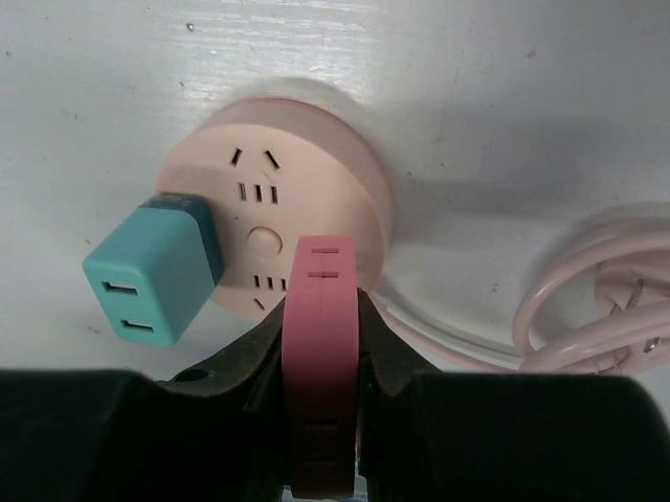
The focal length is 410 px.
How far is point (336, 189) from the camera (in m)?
0.15
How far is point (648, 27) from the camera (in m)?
0.13
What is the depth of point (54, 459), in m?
0.03
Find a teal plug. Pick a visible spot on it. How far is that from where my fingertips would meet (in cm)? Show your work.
Where the fingertips would meet: at (328, 300), depth ~ 14.9 cm
Teal plug: at (154, 272), depth ~ 13.2 cm
Ahead = object depth - fingertip depth = 13.2 - 14.9 = -1.7 cm
Right of the fingertips ~ -5.6 cm
Down from the fingertips ~ -1.1 cm
Total distance = sqrt(ahead**2 + right**2 + down**2) = sqrt((-1.7)**2 + (-5.6)**2 + (-1.1)**2) = 6.0 cm
